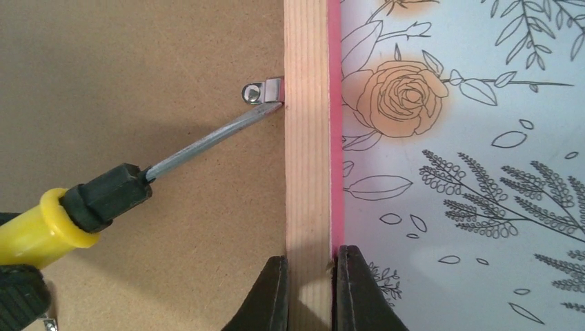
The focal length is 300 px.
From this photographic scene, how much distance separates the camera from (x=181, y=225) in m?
0.121

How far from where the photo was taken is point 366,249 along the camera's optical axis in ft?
0.331

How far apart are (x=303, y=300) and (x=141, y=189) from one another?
2.21 inches

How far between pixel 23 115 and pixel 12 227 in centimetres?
10.9

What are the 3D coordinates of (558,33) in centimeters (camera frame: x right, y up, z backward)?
(7.6, 3.9, -8.4)

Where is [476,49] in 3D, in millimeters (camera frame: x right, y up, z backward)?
(57, 37, -91)

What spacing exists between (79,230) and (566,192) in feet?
0.441

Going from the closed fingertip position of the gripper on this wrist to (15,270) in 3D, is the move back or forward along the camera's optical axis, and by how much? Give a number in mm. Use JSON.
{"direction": "back", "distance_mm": 22}

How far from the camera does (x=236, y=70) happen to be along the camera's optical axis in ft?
0.368

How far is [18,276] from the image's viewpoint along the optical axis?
7.3 cm

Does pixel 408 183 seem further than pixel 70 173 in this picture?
No

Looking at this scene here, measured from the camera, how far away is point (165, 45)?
12.4 cm

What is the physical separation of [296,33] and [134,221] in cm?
10.3

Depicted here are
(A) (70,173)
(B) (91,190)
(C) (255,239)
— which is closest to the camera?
(B) (91,190)

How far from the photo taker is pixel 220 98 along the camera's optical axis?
0.375 feet

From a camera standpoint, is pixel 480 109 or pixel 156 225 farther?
pixel 156 225

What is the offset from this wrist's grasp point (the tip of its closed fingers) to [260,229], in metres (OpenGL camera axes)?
(-0.014, 0.011, -0.014)

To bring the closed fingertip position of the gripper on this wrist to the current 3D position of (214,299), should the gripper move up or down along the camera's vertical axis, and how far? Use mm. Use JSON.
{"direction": "down", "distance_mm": 18}

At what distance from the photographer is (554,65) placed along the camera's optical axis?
8.4 centimetres

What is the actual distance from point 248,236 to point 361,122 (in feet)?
0.192

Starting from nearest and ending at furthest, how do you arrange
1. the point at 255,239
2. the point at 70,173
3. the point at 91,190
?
the point at 91,190 → the point at 255,239 → the point at 70,173

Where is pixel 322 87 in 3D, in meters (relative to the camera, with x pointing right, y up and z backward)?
(0.008, 0.023, -0.086)

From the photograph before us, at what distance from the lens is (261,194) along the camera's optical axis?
0.358 feet

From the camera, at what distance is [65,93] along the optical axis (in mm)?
142

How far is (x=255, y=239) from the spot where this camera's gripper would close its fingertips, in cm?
2.3

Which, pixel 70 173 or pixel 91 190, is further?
pixel 70 173

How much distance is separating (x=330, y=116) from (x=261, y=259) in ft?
0.192
